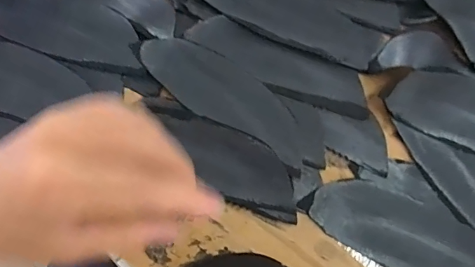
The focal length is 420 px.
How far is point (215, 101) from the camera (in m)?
0.28
